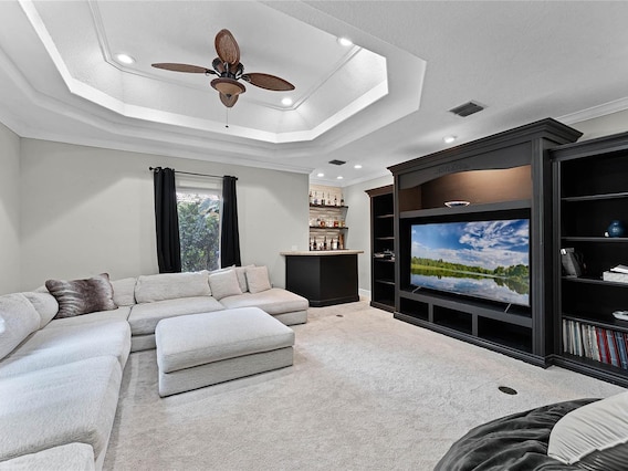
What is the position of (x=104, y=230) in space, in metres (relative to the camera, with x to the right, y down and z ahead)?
(-2.81, -0.07, 4.07)

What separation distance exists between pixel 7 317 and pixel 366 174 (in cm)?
522

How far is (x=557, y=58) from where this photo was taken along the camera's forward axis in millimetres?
2021

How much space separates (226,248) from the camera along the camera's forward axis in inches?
187

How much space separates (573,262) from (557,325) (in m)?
0.62

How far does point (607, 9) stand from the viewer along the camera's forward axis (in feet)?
5.16

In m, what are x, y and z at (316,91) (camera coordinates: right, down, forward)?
(0.04, -1.65, 3.32)

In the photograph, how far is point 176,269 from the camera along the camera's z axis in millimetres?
4329

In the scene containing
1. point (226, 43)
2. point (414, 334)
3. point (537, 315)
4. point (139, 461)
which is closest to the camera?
point (139, 461)

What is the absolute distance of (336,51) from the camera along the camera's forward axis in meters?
2.64

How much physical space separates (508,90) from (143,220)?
4648 millimetres

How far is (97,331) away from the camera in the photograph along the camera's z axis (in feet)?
8.52

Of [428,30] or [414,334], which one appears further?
[414,334]

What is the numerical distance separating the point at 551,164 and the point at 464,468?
2954 millimetres

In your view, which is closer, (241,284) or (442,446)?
(442,446)

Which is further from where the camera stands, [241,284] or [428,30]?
[241,284]

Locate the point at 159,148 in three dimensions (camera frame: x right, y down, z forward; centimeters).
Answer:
(-221, -125, 430)

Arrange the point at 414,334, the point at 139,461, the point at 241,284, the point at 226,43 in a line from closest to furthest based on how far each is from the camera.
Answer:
the point at 139,461, the point at 226,43, the point at 414,334, the point at 241,284

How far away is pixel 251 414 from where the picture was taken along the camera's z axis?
2008 mm

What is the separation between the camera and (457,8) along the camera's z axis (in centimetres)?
163

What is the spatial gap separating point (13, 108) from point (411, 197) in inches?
189

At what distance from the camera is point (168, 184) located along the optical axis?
431 centimetres

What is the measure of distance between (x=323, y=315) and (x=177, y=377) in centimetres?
248
